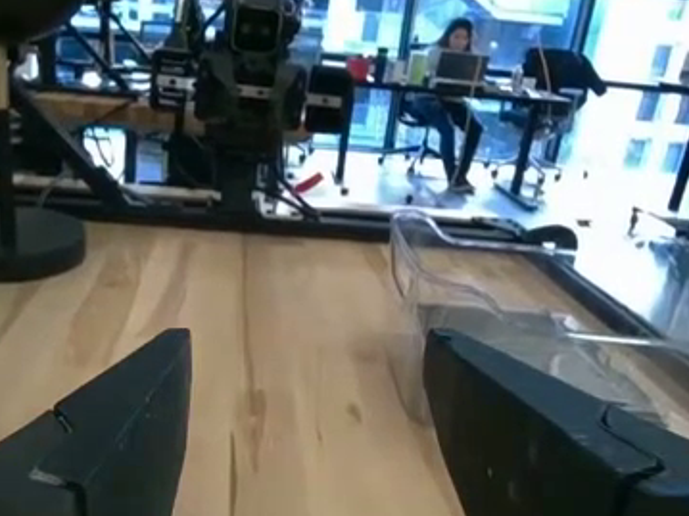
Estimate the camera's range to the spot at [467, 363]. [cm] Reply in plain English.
The spot at [467, 363] sits 9.1 cm from the camera.
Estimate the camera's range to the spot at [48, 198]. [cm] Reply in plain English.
The spot at [48, 198] sits 71.7 cm from the camera.
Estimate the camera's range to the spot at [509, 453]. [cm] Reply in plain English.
The spot at [509, 453] sits 8.1 cm from the camera.
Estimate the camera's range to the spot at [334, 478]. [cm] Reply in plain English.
The spot at [334, 478] sits 36.7 cm from the camera.
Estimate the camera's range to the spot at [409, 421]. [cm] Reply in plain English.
The spot at [409, 421] sits 43.5 cm from the camera.
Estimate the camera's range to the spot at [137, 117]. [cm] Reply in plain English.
The spot at [137, 117] sits 166.4 cm from the camera.
